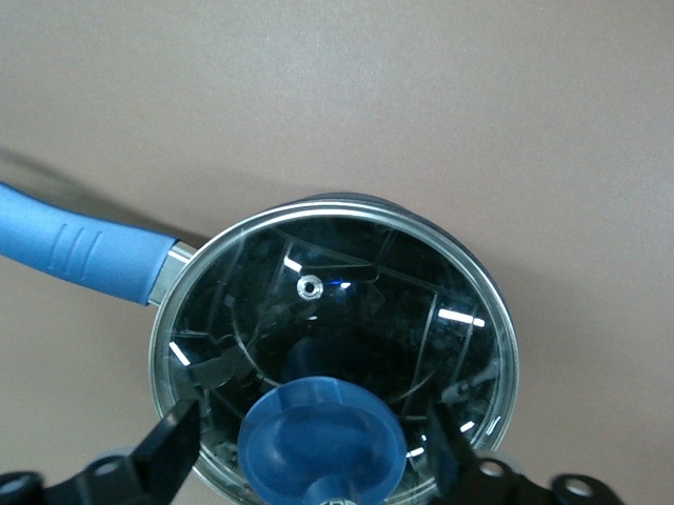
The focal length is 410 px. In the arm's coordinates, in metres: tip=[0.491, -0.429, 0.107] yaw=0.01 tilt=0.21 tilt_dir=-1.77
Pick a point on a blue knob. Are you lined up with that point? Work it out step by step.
Blue knob: at (320, 437)
Where the gripper would land: (314, 411)
Error right in the image ≈ 0.004 m
Error up in the image ≈ 0.001 m
Image right, in the arm's axes = (cos(yaw), sin(yaw)) = (cos(0.01), sin(0.01)) = (1.000, 0.010)
Image up, in the arm's axes = (-sin(yaw), cos(yaw)) = (-0.010, 1.000)
Move = error right × image right + error up × image up = 0.004 × (1.000, 0.010) + 0.001 × (-0.010, 1.000) = (0.004, 0.001) m
New position = tip + move = (0.491, -0.429) + (0.004, 0.001) = (0.495, -0.428) m
Length of the move = √(0.004² + 0.001²) = 0.004 m
Lined up (within 0.02 m)? 0.004 < 0.02, so yes
